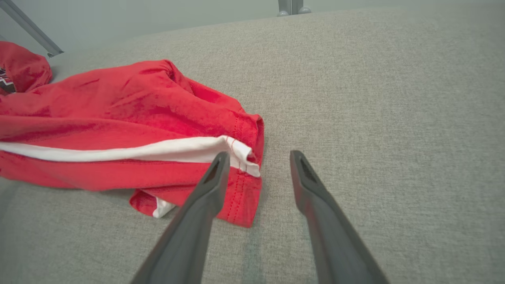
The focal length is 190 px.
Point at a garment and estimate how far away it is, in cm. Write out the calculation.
Pixel: (123, 127)
Edges: (125, 188), (139, 62)
Size in the image = sqrt((139 - 125)^2 + (188 - 62)^2) = 127 px
True size: about 10.0 cm
Depth = focal length * true size / size in the image = 190 * 10.0 / 127 = 15.0 cm
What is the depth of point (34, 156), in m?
0.162
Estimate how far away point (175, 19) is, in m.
0.609
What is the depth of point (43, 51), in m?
0.758
